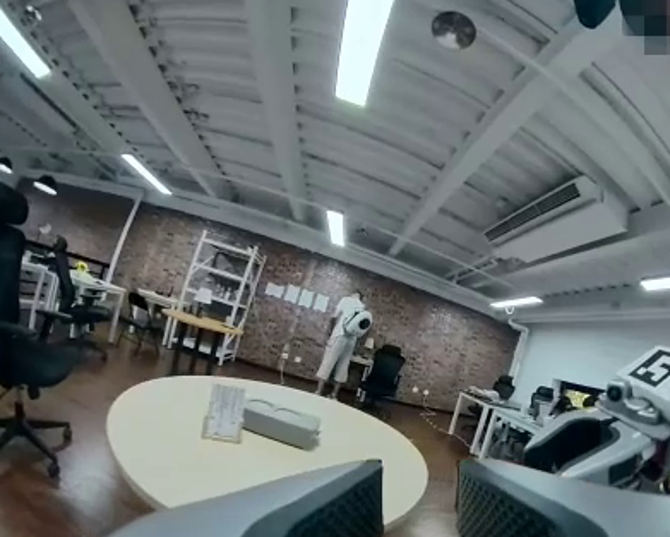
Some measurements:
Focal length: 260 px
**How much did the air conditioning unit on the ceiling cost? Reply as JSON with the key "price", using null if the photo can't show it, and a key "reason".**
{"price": null, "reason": "The photo can't show what the unit cost."}

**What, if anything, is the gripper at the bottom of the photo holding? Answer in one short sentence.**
The gripper isn't holding anything.

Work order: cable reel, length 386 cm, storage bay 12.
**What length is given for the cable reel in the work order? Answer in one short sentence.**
The cable reel's length is given as 386 cm.

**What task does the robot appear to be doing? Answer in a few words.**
Probably handling items on a table

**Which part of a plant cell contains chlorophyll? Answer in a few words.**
The chloroplasts

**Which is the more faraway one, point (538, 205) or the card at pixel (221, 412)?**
point (538, 205)

